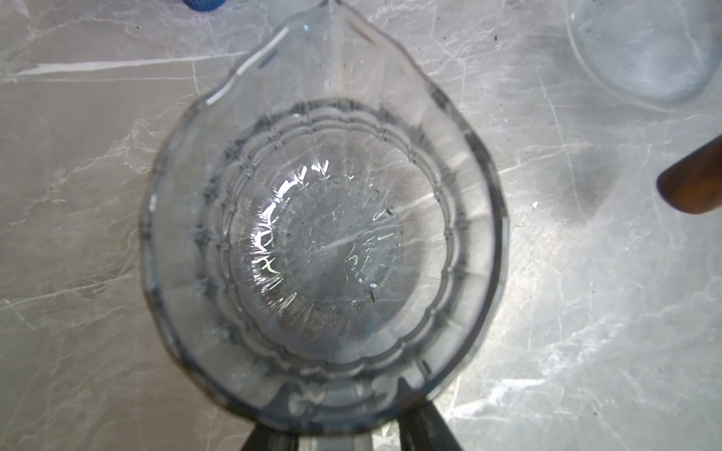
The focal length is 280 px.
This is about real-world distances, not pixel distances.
Based on this photo, what's the distance between the spot at (598, 305) and the spot at (656, 114)?
Answer: 0.108 m
Based on this photo, what's the distance between the spot at (35, 332) and the spot at (540, 95)?
Answer: 0.302 m
Based on this photo, what's the distance between the spot at (158, 6) and the spot at (88, 70)?
Answer: 0.053 m
What's the camera depth reading for the spot at (88, 70)?
Answer: 0.155 m
How far back from the lens is the spot at (656, 114)?
Answer: 0.166 m
Depth of the spot at (158, 6) from the viewer?
Answer: 0.160 m
Need depth of the spot at (35, 332) from the camera.
Answer: 0.142 m
